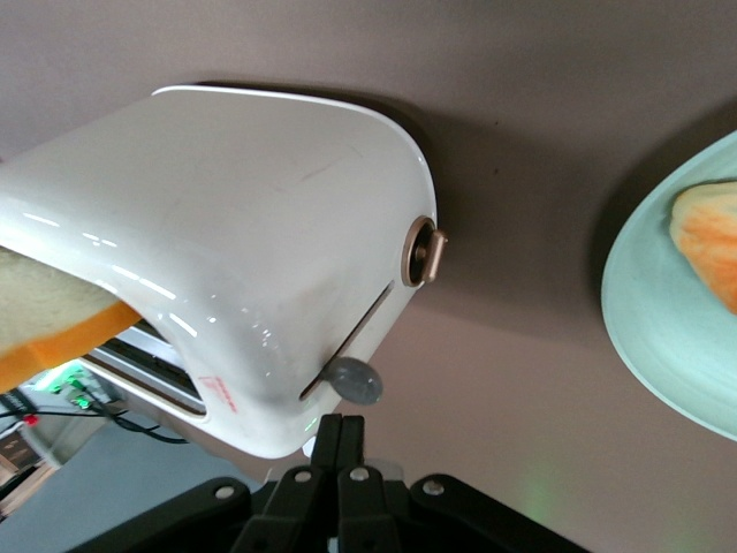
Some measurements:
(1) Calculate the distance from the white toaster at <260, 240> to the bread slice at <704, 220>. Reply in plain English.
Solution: The Euclidean distance from the white toaster at <260, 240> to the bread slice at <704, 220> measures 17.9 centimetres.
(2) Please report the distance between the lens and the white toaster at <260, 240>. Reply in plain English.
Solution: The estimated depth of the white toaster at <260, 240> from the camera is 16.5 centimetres.
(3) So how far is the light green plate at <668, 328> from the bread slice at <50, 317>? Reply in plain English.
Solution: The distance from the light green plate at <668, 328> to the bread slice at <50, 317> is 29.6 centimetres.
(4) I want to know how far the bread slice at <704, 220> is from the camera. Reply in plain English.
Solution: Measured from the camera, the bread slice at <704, 220> is 18.0 centimetres away.
